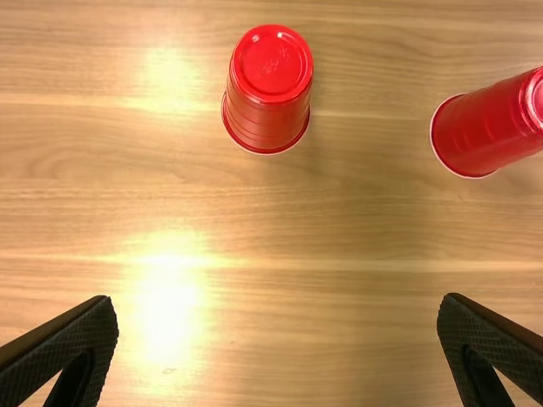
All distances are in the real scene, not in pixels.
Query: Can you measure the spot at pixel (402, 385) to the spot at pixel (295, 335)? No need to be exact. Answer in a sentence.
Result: The 3D distance between the spot at pixel (402, 385) and the spot at pixel (295, 335) comes to 129 mm.
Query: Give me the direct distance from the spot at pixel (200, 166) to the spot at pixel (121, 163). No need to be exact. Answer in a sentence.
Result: The 3D distance between the spot at pixel (200, 166) and the spot at pixel (121, 163) comes to 82 mm.
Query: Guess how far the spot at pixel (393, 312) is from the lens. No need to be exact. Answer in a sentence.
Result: The z-distance from the camera to the spot at pixel (393, 312) is 365 mm.
